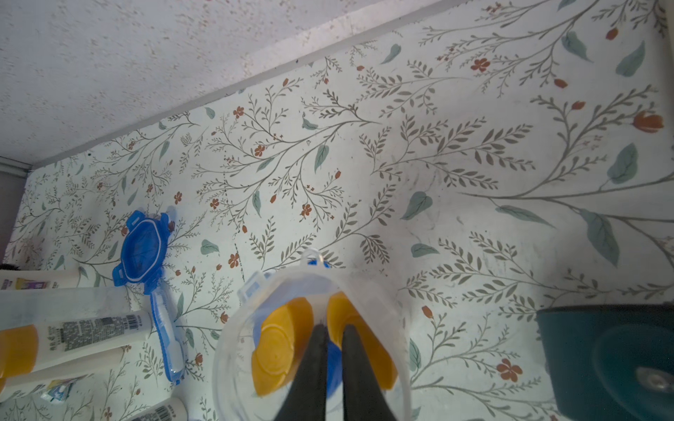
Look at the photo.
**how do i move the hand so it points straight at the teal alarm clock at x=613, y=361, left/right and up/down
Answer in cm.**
12.1 centimetres right, 1.5 centimetres down

